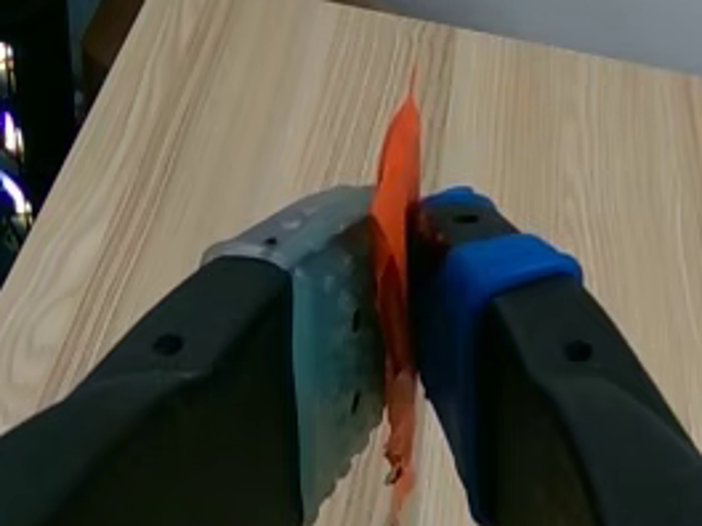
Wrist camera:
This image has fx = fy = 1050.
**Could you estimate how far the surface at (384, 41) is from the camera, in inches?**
Around 27.3 inches.

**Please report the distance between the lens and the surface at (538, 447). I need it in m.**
Around 0.085 meters.

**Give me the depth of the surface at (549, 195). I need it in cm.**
Around 61.3 centimeters.

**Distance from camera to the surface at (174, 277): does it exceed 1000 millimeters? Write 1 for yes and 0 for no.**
0

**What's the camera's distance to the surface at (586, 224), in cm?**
Around 60.1 centimeters.

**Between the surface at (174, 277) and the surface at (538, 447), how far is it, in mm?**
Around 469 millimeters.

